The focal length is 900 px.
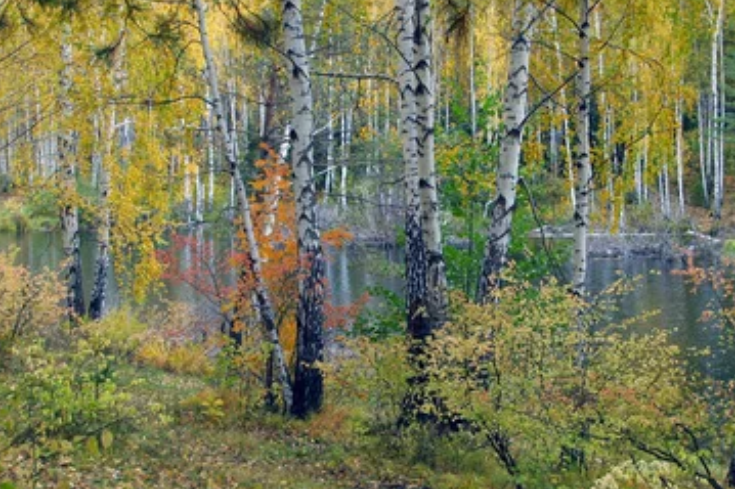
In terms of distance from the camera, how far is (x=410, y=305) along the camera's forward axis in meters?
8.72

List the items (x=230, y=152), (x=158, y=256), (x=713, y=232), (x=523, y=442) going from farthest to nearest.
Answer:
(x=713, y=232) → (x=158, y=256) → (x=230, y=152) → (x=523, y=442)

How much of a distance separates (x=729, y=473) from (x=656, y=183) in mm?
28285

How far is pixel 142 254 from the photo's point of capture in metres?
13.9

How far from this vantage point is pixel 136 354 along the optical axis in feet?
45.9

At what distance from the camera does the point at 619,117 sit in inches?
439

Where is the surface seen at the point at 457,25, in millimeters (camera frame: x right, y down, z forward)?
(727, -1761, 7171)

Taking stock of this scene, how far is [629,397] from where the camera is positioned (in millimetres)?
6859

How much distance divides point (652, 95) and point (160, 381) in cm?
744

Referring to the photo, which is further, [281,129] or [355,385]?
[281,129]

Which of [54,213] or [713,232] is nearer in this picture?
[713,232]

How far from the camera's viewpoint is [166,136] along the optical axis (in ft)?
41.6

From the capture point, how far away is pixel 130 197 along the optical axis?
13.9 meters

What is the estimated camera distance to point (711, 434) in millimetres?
6934

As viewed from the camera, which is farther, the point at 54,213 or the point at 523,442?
the point at 54,213

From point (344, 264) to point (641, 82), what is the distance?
1721cm

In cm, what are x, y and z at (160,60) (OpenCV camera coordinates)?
(-231, -207, 1028)

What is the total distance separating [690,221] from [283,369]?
76.6 feet

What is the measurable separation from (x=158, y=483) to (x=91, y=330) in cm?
278

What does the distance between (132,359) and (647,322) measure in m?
10.1

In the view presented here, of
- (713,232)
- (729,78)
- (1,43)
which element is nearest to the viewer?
(1,43)

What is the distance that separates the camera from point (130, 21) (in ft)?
15.0

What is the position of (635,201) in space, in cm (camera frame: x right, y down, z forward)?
(1043, -167, 3422)
